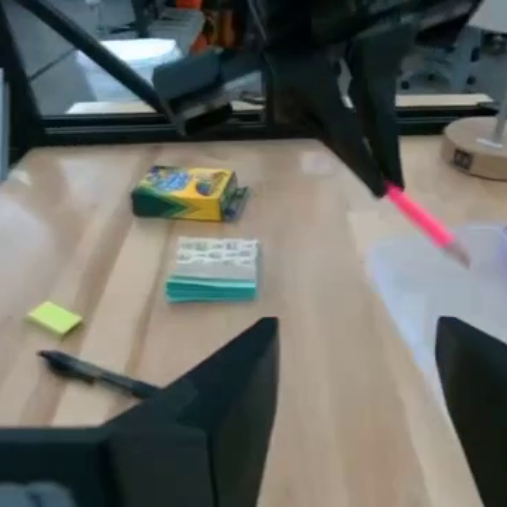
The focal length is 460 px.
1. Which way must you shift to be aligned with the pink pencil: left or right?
Right
